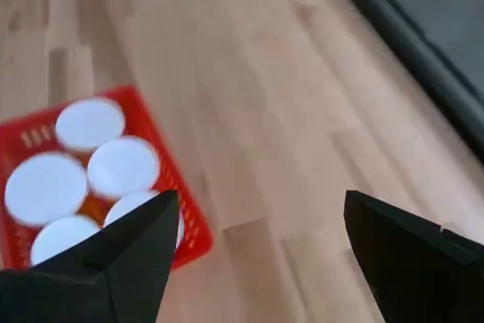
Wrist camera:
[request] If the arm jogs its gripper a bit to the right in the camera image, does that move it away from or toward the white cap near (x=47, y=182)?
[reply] Away from
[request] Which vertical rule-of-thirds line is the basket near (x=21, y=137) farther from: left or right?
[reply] Right
